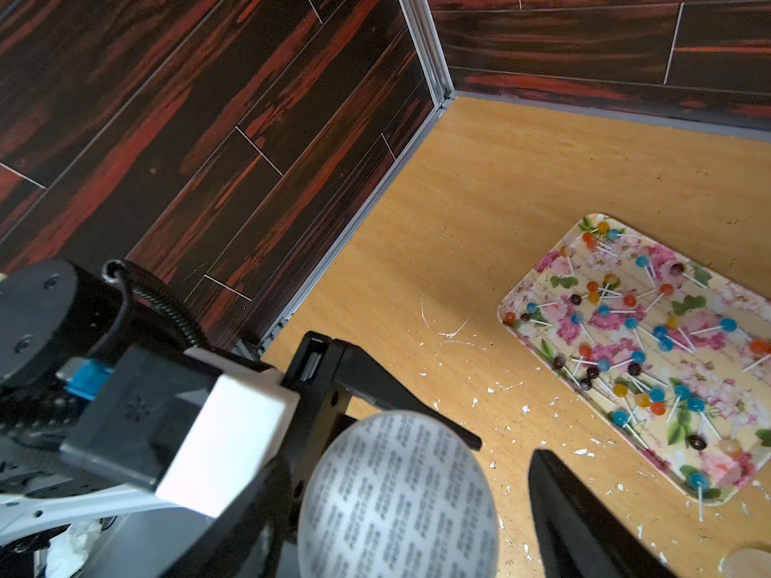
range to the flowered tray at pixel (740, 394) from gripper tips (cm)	43.8
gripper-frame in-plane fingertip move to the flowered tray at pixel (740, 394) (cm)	right 35.5 and down 16.1
